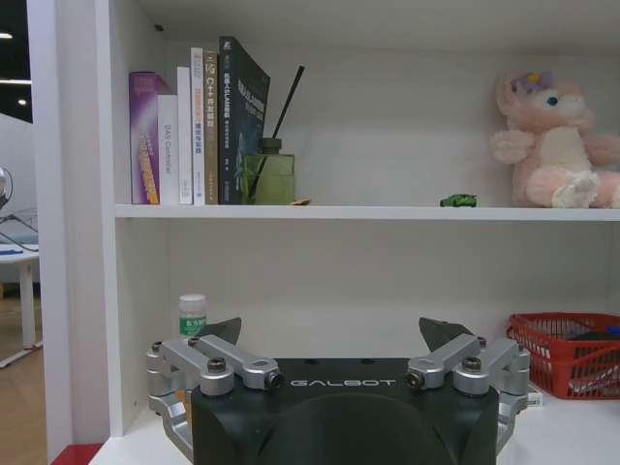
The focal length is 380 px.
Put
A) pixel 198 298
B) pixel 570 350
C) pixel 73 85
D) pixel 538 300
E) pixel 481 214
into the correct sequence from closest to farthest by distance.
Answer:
1. pixel 481 214
2. pixel 198 298
3. pixel 570 350
4. pixel 73 85
5. pixel 538 300

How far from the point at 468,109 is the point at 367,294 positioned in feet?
1.45

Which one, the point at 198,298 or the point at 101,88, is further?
the point at 198,298

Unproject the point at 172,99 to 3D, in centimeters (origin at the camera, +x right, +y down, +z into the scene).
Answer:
(-20.7, -20.9, 57.0)

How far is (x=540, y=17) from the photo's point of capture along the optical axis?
0.64 metres

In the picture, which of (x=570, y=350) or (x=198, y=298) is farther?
(x=570, y=350)

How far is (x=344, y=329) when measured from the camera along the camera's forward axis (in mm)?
815

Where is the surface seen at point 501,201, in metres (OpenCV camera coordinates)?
(0.365, -0.072, 0.730)

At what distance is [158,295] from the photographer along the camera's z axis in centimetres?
71.5

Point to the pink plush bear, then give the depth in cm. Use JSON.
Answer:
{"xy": [552, 145], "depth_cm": 69.4}

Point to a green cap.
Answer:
[193, 315]

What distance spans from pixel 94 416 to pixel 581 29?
3.992 ft

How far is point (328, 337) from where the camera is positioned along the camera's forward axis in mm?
814

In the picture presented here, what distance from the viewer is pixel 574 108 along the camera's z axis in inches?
27.14

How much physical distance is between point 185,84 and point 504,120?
63.9cm

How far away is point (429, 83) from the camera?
0.78m

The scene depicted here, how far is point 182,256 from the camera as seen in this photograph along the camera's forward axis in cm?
78.1

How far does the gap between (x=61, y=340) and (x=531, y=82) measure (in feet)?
3.50

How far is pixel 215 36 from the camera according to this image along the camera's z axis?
715mm
